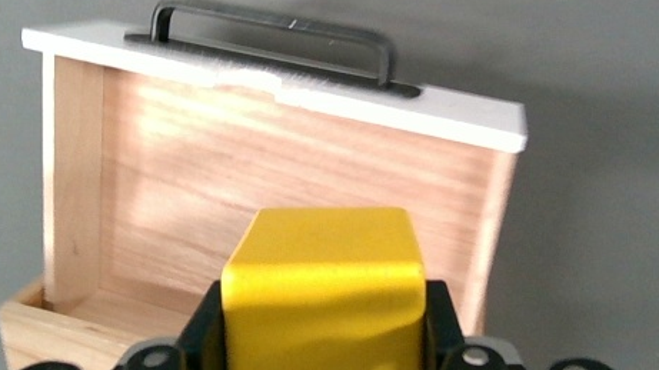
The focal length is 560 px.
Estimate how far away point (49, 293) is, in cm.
41.7
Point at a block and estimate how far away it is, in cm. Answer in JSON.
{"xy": [323, 283], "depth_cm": 13.4}
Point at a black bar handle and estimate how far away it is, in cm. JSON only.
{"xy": [176, 3], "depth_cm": 36.3}
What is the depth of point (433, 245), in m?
0.396
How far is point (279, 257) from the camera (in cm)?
14.1
